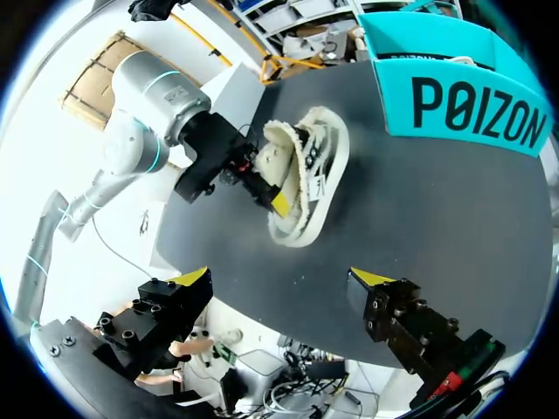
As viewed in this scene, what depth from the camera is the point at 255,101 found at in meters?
0.527

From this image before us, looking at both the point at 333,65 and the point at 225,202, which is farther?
the point at 333,65

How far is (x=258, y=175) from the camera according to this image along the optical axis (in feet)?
0.826

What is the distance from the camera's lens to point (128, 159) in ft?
0.662

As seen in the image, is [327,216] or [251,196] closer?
[327,216]

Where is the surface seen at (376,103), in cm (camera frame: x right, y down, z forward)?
(20.1, -21.8, 30.4)

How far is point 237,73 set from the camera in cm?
44.6

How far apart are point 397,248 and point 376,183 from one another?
10.6 centimetres

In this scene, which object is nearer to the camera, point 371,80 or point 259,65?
point 371,80

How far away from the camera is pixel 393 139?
26.6cm

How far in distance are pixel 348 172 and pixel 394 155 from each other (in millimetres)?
89

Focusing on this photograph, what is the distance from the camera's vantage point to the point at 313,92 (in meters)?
0.418

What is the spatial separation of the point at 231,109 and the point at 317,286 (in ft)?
1.553

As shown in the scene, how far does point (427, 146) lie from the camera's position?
0.226 m

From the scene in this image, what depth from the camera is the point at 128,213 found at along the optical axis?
1.096 meters

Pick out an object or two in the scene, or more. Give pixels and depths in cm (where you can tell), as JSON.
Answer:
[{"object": "shoebox wall", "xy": [472, 108]}, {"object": "shoe", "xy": [307, 170], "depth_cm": 25.8}]

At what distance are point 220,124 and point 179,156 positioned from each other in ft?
1.560

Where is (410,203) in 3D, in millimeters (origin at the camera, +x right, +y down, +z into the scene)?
(190, -5, 224)
